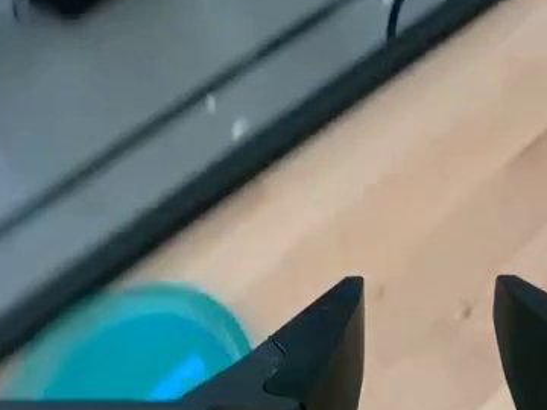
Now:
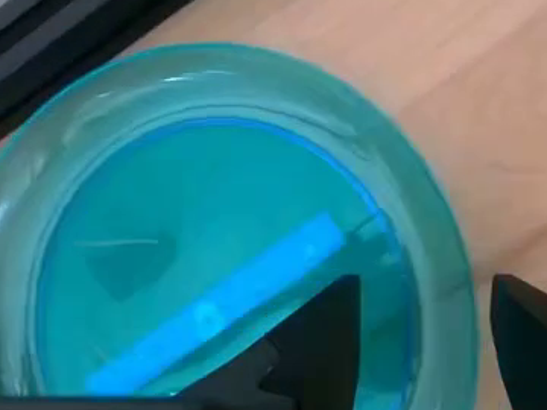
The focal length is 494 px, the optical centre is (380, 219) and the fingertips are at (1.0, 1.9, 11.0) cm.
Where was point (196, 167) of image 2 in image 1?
[122, 343]
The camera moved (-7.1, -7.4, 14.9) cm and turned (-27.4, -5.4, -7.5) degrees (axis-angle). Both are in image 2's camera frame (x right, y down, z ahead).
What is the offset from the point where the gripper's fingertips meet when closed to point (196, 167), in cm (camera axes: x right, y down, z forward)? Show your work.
Match in image 1: (122, 343)
Lens distortion: small
Corrected for the turn = (122, 343) rotated by (27.4, 5.4, 7.5) degrees = (179, 71)
Disparity in y = 71 - 167 = -96 px
Pixels from centre = 71 - 219 = -148 px
Depth = (focal length × move down - pixels from centre × move ahead) / disparity = (494 × (-7.4) - (-148) × 14.9) / (-96) = (-3655.6 - (-2205.2)) / (-96) = -1450.4 / (-96) = 15.1 cm
Right of the camera = (x - centre x) × depth / focal length = (196 - 380) × 15.1 / 494 = -5.6 cm
Down from the camera = (y - centre y) × depth / focal length = (167 - 219) × 15.1 / 494 = -1.6 cm
From the fingertips = (right, down, depth) - fingertips = (-5.6, -1.6, 15.1) - (1.0, 1.9, 11.0) = (-6.6, -3.5, 4.1) cm
Between the fingers? no
